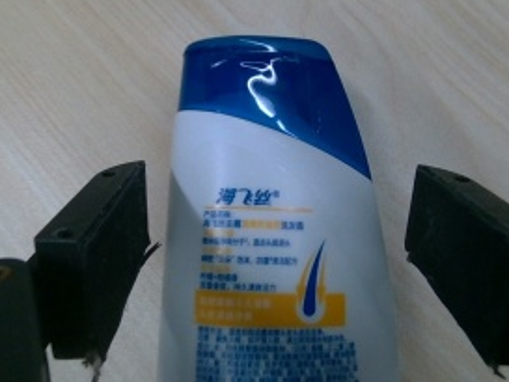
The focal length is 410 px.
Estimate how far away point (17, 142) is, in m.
0.14
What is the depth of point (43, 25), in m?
0.15
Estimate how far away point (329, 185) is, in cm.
9.9
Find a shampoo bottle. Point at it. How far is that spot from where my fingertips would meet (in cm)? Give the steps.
Where the fingertips would meet: pixel (270, 181), depth ≈ 11.2 cm
Shampoo bottle: pixel (273, 235), depth ≈ 9.5 cm
Forward = object depth − fingertip depth = 9.5 − 11.2 = -1.7 cm
Right of the fingertips ≈ -0.1 cm
Down from the fingertips ≈ 1.2 cm
Straight-line distance = √(forward² + right² + down²) = √((-1.7)² + (-0.1)² + 1.2²) = 2.1 cm
